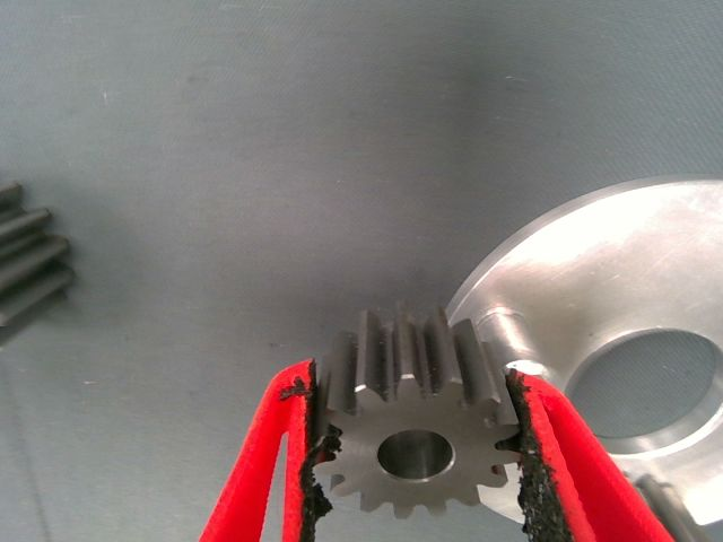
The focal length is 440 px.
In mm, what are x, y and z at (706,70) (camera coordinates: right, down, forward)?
(83, -51, 108)

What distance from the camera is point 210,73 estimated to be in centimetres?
11.4

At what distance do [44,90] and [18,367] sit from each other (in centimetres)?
10.3

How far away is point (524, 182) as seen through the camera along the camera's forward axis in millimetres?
122

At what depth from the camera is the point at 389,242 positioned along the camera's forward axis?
131 millimetres

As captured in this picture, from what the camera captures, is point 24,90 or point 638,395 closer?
point 24,90

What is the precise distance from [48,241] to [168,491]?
0.117 m

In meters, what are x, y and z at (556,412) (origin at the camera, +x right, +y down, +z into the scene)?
(0.034, 0.025, 0.079)

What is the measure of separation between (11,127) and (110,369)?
0.084m

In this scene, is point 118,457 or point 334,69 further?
point 118,457

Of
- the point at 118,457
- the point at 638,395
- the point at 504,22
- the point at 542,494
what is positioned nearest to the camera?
the point at 542,494

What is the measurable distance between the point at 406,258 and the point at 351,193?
2.5 centimetres

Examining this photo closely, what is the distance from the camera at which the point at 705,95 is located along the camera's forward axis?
11.0 centimetres

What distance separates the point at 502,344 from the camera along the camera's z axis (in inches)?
4.68

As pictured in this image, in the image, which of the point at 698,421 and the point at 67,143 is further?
the point at 698,421

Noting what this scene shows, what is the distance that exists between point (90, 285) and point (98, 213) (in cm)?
2.6

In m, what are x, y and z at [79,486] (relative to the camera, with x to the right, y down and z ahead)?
(-0.125, 0.091, 0.189)

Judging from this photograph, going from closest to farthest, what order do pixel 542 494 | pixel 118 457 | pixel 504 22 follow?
pixel 542 494 → pixel 504 22 → pixel 118 457

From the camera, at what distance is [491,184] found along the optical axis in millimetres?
122

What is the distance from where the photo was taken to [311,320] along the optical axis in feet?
0.475

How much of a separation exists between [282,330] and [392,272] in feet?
0.139

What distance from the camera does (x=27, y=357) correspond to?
0.520ft

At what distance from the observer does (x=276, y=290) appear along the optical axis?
14.1 cm
